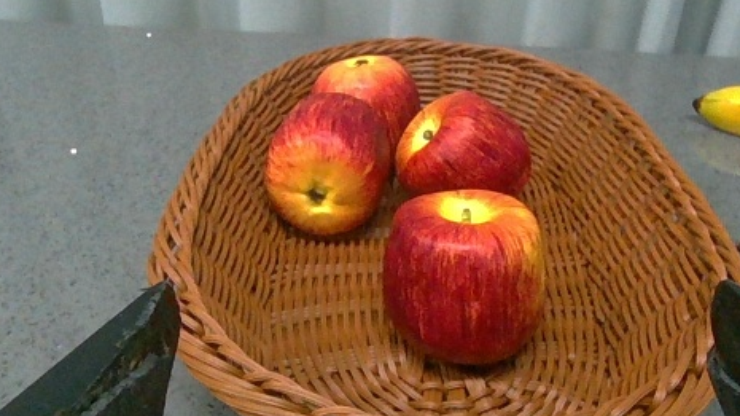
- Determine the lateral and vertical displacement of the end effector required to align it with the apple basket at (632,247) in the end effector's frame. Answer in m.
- 0.114 metres to the right, 0.119 metres down
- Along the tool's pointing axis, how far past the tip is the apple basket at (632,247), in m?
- 0.164 metres
